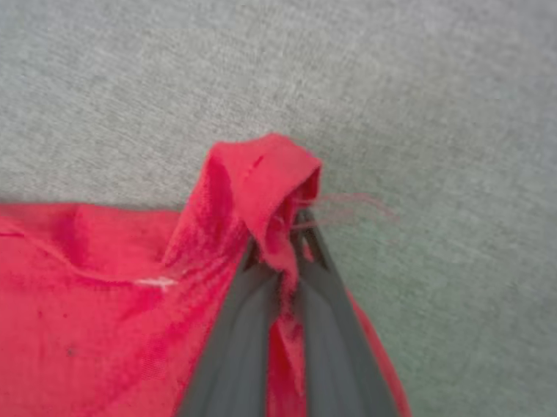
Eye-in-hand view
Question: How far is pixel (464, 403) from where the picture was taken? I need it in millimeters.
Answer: 120 millimeters, roughly.

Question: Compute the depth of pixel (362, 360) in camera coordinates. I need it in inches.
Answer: Somewhere near 2.4 inches.

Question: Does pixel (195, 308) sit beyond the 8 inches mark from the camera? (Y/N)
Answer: N.

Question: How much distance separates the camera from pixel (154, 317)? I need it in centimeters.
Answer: It's 11.7 centimeters away.

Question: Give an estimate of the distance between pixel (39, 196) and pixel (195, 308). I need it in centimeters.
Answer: It comes to 6.9 centimeters.

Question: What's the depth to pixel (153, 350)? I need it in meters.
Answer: Estimated at 0.117 meters.

